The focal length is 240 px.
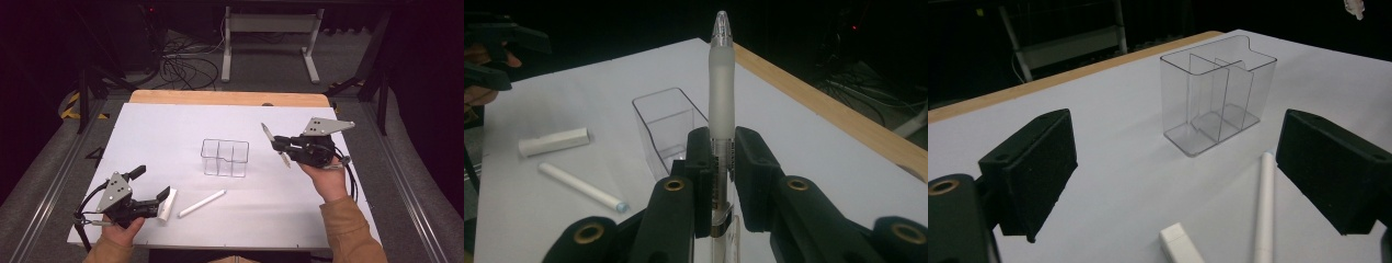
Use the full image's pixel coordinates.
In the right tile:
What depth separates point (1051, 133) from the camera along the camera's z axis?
0.246 ft

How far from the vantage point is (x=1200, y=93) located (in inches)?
8.96

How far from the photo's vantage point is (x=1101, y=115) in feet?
1.16

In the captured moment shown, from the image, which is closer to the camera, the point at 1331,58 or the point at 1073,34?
the point at 1331,58

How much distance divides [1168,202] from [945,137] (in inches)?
12.82

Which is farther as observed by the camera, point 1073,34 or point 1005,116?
point 1073,34

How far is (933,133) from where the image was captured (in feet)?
1.09

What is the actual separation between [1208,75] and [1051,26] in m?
2.10

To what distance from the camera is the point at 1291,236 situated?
0.644ft

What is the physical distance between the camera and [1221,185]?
242 mm

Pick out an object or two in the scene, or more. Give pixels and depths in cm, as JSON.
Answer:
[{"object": "white pen", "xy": [1264, 207], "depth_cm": 20.7}, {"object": "block", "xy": [1179, 243], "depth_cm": 17.6}, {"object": "organizer", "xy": [1217, 93], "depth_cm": 24.2}]

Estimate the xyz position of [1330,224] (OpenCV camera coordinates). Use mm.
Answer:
(146, 80, 202)

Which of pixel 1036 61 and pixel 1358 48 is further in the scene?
pixel 1036 61

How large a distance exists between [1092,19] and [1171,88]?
214.8cm

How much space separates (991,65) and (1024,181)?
1925mm

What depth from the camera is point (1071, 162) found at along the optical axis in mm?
88

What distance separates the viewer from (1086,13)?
2.03 metres

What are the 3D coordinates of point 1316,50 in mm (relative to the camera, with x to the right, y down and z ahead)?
(359, -188, 543)
